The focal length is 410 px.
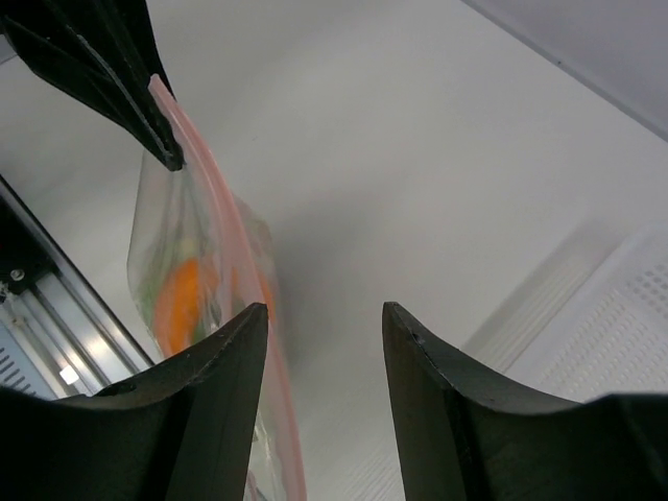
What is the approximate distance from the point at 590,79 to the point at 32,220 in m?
0.809

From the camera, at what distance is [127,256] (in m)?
0.483

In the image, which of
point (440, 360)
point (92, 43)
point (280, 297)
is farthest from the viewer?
point (280, 297)

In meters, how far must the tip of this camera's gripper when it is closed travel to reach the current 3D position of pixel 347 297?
0.336

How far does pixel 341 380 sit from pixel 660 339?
37.8 cm

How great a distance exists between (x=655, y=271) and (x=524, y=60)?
14.33 inches

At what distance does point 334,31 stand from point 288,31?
72 millimetres

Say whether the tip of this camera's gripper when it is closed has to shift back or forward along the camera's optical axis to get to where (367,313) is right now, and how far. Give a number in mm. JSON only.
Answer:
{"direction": "forward", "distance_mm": 328}

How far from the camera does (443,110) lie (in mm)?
588

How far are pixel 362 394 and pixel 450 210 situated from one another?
0.255m

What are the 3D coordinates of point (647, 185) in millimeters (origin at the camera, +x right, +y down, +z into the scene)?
(432, -95, 556)

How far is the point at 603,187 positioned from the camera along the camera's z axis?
552 millimetres

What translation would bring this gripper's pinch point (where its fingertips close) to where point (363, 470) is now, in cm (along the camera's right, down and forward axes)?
(3.4, 20.3, 27.0)

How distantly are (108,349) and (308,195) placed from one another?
0.965 feet

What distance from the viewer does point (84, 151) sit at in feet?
1.775

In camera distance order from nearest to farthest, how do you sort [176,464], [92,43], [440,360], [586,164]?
[176,464], [440,360], [92,43], [586,164]

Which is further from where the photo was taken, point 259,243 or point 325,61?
point 325,61

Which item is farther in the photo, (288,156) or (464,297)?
(288,156)

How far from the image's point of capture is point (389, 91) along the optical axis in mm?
597

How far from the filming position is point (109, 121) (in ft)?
1.837

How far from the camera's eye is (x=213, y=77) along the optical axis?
1.949ft

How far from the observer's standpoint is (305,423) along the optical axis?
0.433 m

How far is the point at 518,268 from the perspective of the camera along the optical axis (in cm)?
50.4

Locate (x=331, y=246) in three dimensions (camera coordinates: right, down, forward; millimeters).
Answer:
(-3, -9, 505)

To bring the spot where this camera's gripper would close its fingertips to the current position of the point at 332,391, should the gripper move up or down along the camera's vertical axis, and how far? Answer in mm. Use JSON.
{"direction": "down", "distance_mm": 130}

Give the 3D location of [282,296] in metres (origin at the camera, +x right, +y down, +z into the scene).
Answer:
(-0.060, 0.050, 0.481)

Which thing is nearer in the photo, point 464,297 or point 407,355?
point 407,355
